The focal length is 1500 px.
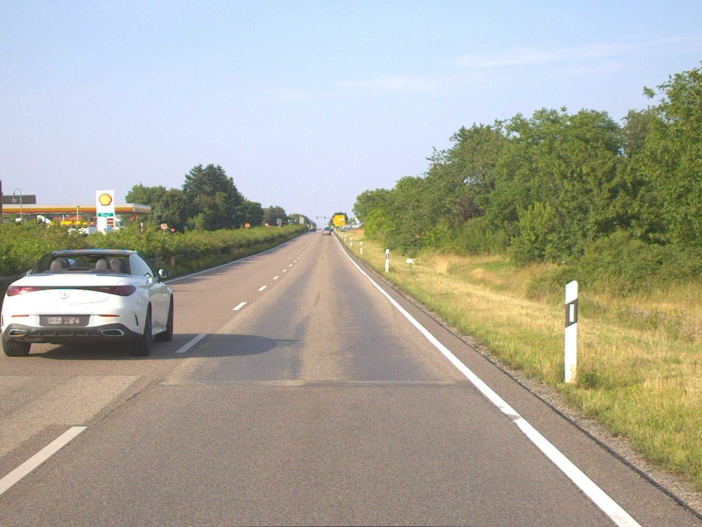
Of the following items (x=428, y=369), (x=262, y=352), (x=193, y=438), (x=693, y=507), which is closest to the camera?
(x=693, y=507)

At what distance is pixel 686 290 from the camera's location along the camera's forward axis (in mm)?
49235

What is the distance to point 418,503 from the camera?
878 cm

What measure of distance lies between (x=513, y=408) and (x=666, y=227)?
46.8 meters

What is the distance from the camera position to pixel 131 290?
17.9 meters

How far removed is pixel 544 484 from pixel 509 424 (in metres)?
2.89

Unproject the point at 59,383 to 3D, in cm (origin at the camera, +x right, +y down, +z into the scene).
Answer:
(-310, 126, 1594)

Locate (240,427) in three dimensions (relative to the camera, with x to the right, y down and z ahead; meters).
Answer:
(-0.90, 1.32, 12.23)

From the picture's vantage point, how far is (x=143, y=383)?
52.3 feet

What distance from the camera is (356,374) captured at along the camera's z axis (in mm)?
17114

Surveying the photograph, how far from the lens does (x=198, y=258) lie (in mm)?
70455

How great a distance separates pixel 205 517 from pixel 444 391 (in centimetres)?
702

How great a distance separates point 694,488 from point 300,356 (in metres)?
10.4

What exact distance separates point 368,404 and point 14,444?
3.91 m

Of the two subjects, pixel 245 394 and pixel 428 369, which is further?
pixel 428 369

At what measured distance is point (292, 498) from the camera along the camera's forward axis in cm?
897

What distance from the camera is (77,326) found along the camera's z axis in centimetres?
1750

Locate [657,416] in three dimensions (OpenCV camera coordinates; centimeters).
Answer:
(273, 135, 1340)

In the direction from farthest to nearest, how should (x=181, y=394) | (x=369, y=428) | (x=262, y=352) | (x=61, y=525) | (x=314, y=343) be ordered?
(x=314, y=343) > (x=262, y=352) > (x=181, y=394) > (x=369, y=428) > (x=61, y=525)

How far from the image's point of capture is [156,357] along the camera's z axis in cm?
1939

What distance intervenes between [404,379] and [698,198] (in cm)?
5176

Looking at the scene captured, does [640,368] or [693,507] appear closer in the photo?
[693,507]

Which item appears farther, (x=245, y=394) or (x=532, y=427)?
(x=245, y=394)
